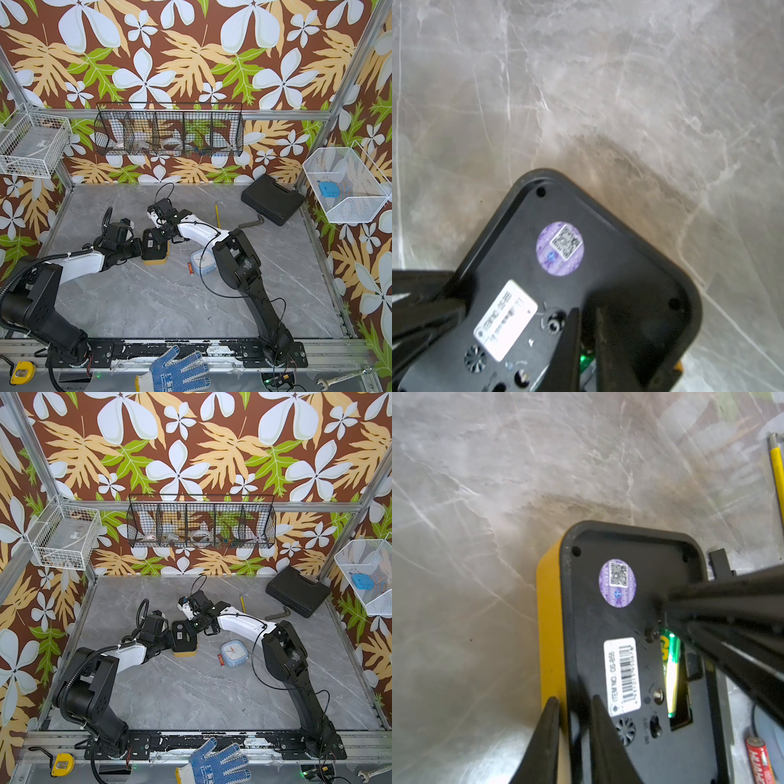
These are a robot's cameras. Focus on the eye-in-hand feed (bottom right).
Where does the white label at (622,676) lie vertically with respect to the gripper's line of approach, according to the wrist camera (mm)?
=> 3 millimetres up
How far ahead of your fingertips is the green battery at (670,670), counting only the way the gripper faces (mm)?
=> 26 millimetres
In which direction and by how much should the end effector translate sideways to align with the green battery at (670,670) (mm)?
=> 54 millimetres to the right
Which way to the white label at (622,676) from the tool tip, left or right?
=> Right
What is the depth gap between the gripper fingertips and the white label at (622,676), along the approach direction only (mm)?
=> 15 millimetres
